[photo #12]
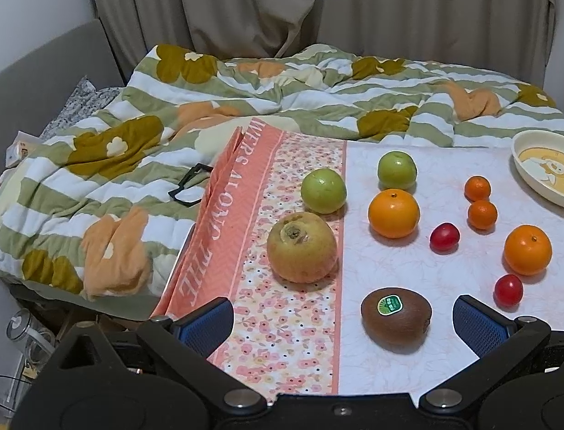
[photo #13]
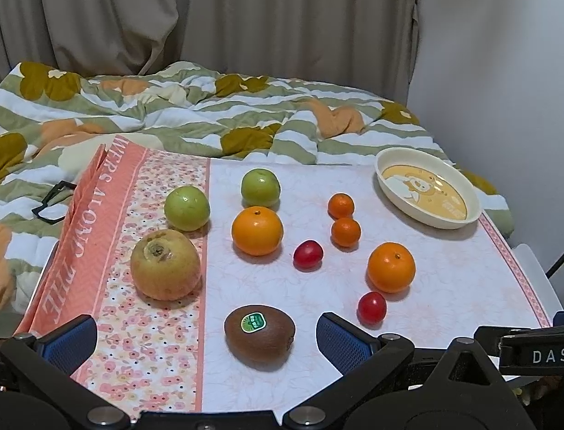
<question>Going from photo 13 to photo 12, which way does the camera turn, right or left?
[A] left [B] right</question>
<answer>[A] left</answer>
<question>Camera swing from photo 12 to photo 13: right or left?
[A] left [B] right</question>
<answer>[B] right</answer>
